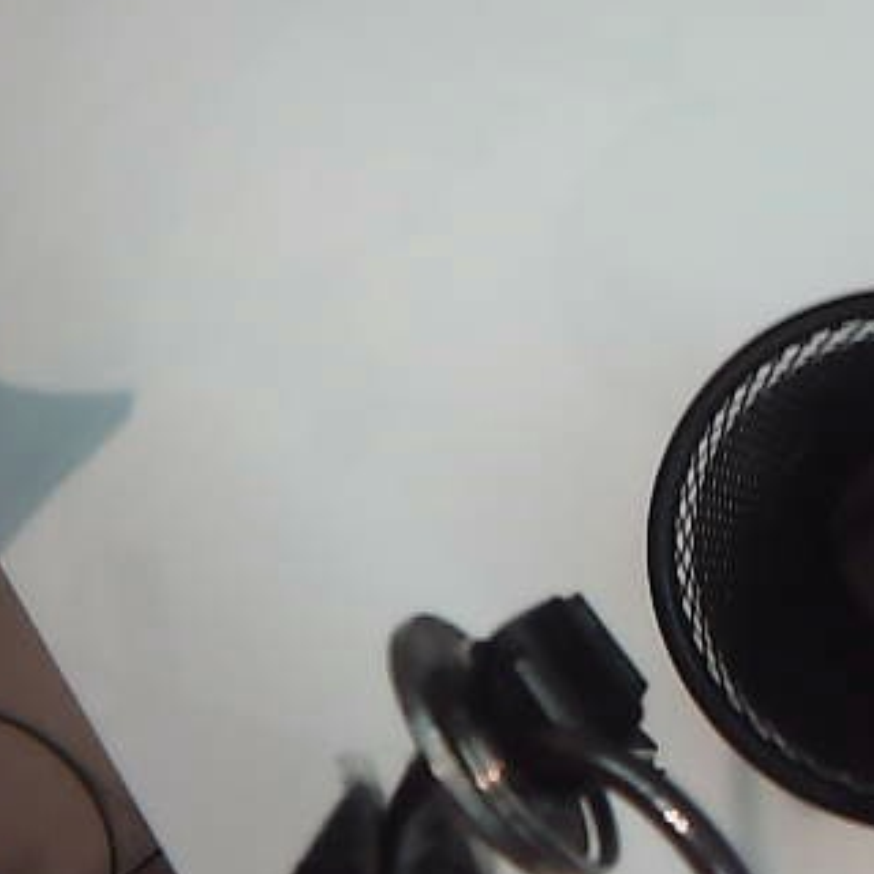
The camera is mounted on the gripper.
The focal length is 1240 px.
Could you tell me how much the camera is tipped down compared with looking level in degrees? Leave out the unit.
55
